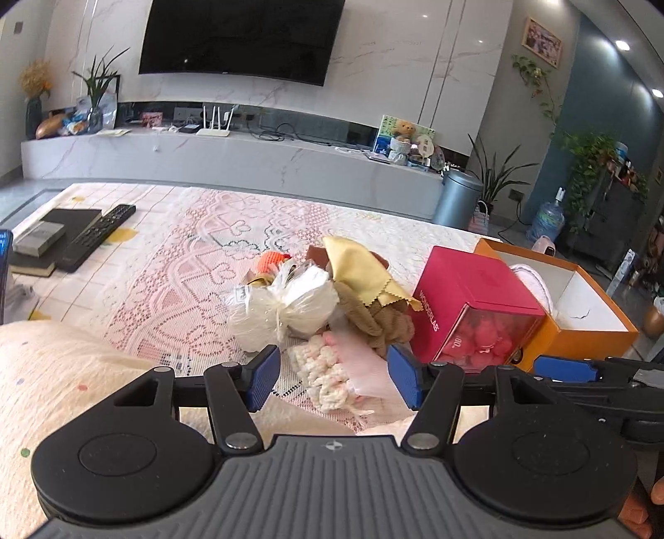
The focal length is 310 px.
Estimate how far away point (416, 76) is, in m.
1.659
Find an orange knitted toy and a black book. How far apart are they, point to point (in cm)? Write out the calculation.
Orange knitted toy: pixel (270, 259), depth ≈ 40.3 cm
Black book: pixel (74, 219), depth ≈ 40.8 cm
Difference in the image plane ≈ 39.6 cm
Depth difference = 40.8 - 40.3 = 0.5 cm
Distance = sqrt(difference in the image plane^2 + depth difference^2) = sqrt(39.6^2 + 0.5^2) = 39.6 cm
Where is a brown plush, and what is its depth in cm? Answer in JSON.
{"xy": [381, 326], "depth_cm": 31.6}
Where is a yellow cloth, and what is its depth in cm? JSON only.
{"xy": [356, 268], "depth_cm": 32.1}
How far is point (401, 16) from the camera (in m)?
1.402
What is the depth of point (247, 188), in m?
1.743
